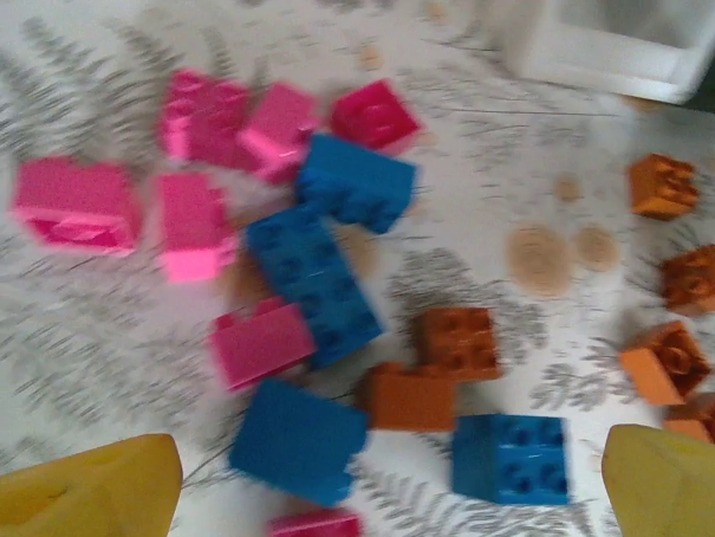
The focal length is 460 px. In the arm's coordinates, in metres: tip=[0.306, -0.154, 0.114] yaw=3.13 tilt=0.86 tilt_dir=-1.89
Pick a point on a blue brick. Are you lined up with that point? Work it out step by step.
Blue brick: at (298, 440)
Going straight down, the gripper lands at: (323, 454)
Error right in the image ~ -0.009 m
Error up in the image ~ 0.005 m
Image right, in the arm's axes = (cos(yaw), sin(yaw)) = (cos(3.13), sin(3.13)) = (-1.000, 0.012)
Image up, in the arm's axes = (-sin(yaw), cos(yaw)) = (-0.012, -1.000)
Move = error right * image right + error up * image up = -0.009 * (-1.000, 0.012) + 0.005 * (-0.012, -1.000) = (0.009, -0.005) m
Goal = tip + move = (0.306, -0.154) + (0.009, -0.005) = (0.315, -0.159) m
Length of the move = sqrt(0.009**2 + (-0.005)**2) = 0.010 m
Lined up (within 0.02 m)? 0.010 < 0.02, so yes
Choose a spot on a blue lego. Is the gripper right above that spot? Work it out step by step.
Blue lego: at (508, 458)
Going straight down, the gripper lands at: (323, 454)
Error right in the image ~ 0.067 m
Error up in the image ~ -0.002 m
Image right, in the arm's axes = (cos(yaw), sin(yaw)) = (cos(3.13), sin(3.13)) = (-1.000, 0.012)
Image up, in the arm's axes = (-sin(yaw), cos(yaw)) = (-0.012, -1.000)
Move = error right * image right + error up * image up = 0.067 * (-1.000, 0.012) + (-0.002) * (-0.012, -1.000) = (-0.067, 0.003) m
Goal = tip + move = (0.306, -0.154) + (-0.067, 0.003) = (0.239, -0.151) m
Length of the move = sqrt((-0.067)**2 + 0.003**2) = 0.067 m
Lined up (within 0.02 m)? 0.067 >= 0.02, so no
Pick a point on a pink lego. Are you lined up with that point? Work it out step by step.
Pink lego: at (77, 207)
Going straight down, the gripper lands at: (323, 454)
Error right in the image ~ -0.087 m
Error up in the image ~ 0.077 m
Image right, in the arm's axes = (cos(yaw), sin(yaw)) = (cos(3.13), sin(3.13)) = (-1.000, 0.012)
Image up, in the arm's axes = (-sin(yaw), cos(yaw)) = (-0.012, -1.000)
Move = error right * image right + error up * image up = -0.087 * (-1.000, 0.012) + 0.077 * (-0.012, -1.000) = (0.086, -0.078) m
Goal = tip + move = (0.306, -0.154) + (0.086, -0.078) = (0.392, -0.232) m
Length of the move = sqrt(0.086**2 + (-0.078)**2) = 0.116 m
Lined up (within 0.02 m)? 0.116 >= 0.02, so no
